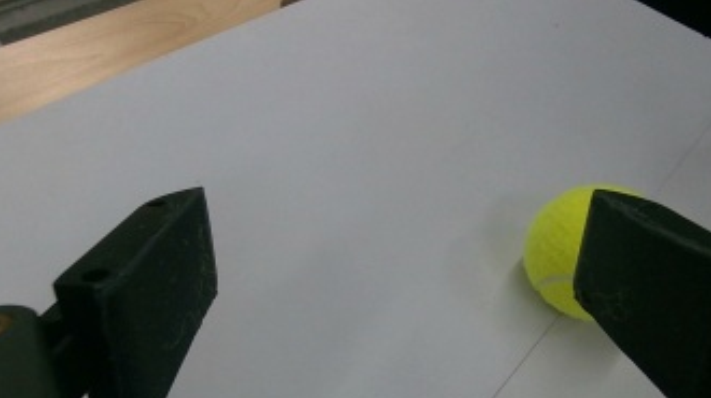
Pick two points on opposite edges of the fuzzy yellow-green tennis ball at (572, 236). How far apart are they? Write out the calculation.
Physical span ≈ 5.9 cm
Edge pixels: (549, 303), (591, 186)
Span in the image = √((591 − 549)² + (303 − 186)²) = 124 px
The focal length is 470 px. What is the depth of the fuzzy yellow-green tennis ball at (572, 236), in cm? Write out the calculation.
Depth = focal length × physical span ÷ span in the image = 470 × 5.9 ÷ 124 = 22.4 cm
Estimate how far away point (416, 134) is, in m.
0.31
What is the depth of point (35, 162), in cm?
25.8
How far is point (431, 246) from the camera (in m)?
0.26
